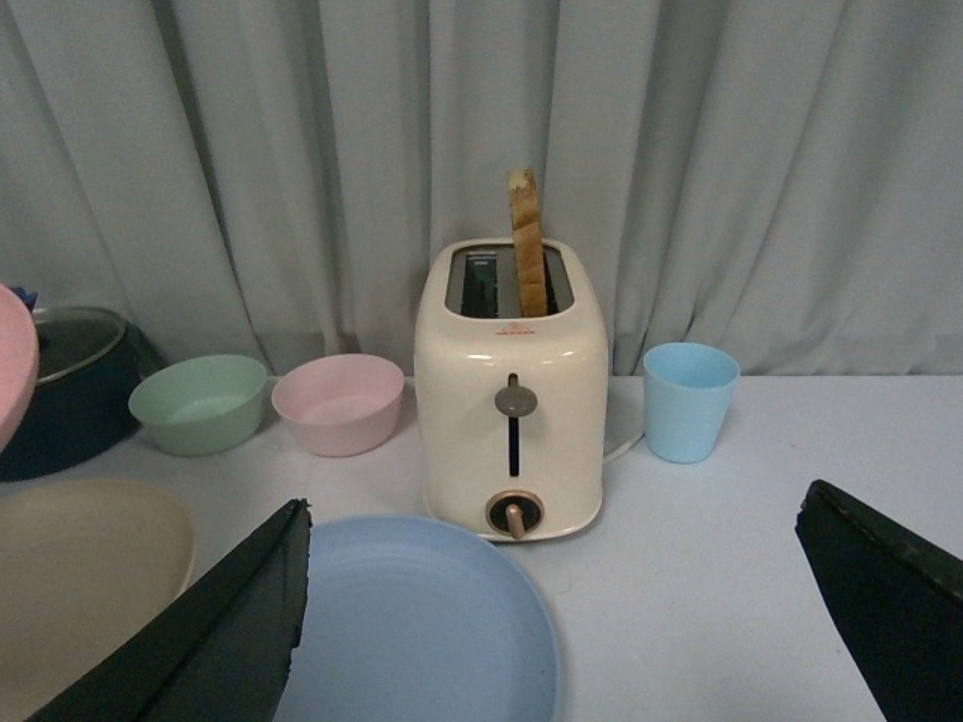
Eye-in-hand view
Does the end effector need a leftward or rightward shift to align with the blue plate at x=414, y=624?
left

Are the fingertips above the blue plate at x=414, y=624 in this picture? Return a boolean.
true

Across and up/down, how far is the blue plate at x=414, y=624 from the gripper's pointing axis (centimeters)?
5.1 centimeters to the left, 25.8 centimeters down

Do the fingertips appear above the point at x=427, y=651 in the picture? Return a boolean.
true

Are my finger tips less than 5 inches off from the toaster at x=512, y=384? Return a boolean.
false

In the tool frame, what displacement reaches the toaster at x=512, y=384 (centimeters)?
0.9 centimeters to the right, 11.7 centimeters down, 22.8 centimeters forward

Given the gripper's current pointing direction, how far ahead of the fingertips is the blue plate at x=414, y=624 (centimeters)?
16.8 centimeters

